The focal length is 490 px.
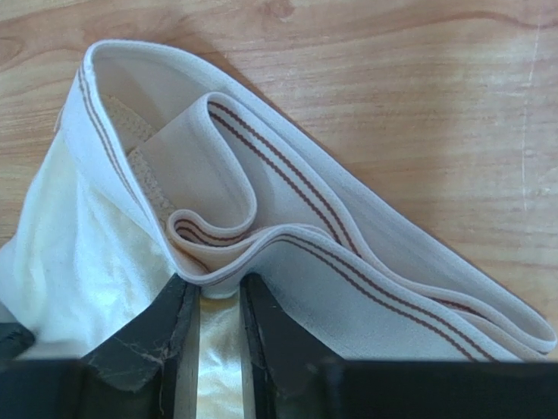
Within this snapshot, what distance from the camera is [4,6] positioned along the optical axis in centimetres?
14.5

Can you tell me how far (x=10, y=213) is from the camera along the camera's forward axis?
17.1 centimetres

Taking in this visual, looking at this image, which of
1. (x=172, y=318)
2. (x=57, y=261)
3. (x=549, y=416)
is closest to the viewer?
(x=549, y=416)

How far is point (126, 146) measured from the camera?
0.147 meters

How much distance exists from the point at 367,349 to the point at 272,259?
0.040m

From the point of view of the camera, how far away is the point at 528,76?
0.118m

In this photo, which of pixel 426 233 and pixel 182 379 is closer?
pixel 182 379

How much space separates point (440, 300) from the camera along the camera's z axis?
0.138 metres

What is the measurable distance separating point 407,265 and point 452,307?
16 millimetres

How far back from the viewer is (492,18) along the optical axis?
116 millimetres

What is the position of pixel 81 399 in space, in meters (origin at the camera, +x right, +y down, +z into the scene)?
(-0.015, 0.015, 0.036)

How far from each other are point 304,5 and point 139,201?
0.225ft

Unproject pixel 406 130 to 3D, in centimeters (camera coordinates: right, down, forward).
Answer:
(3.2, -2.0, 12.8)

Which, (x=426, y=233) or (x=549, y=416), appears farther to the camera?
(x=426, y=233)

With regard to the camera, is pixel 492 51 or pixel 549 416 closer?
pixel 549 416

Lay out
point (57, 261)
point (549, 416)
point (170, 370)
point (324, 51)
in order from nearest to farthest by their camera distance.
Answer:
point (549, 416), point (170, 370), point (324, 51), point (57, 261)

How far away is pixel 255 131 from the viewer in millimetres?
136

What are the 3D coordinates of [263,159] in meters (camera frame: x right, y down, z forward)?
(-0.005, -0.014, 0.137)

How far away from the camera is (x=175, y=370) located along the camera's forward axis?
0.075 meters

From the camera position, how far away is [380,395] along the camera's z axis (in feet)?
0.110

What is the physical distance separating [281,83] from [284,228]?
3.9cm

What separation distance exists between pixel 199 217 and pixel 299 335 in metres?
0.056

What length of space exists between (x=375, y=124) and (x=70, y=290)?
114mm
